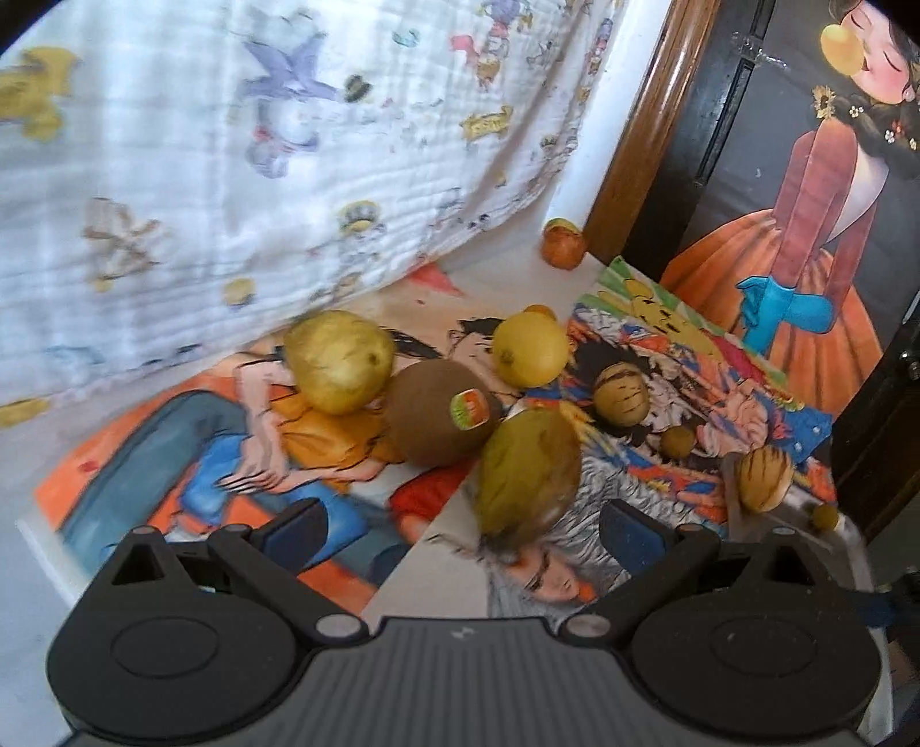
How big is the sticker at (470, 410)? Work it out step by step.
Actual size ≈ 1.8 cm
Endpoints: (461, 392), (478, 426)
Size in the image = √((478 - 461)² + (426 - 392)²) = 38 px
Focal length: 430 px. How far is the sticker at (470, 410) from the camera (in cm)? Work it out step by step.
Distance from the camera = focal length × actual size / size in the image = 430 × 1.8 / 38 = 20.4 cm
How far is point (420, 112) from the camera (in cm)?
19.5
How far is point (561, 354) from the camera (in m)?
0.29
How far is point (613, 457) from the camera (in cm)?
27.1
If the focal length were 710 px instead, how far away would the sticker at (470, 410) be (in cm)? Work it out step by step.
Distance from the camera = focal length × actual size / size in the image = 710 × 1.8 / 38 = 33.6 cm
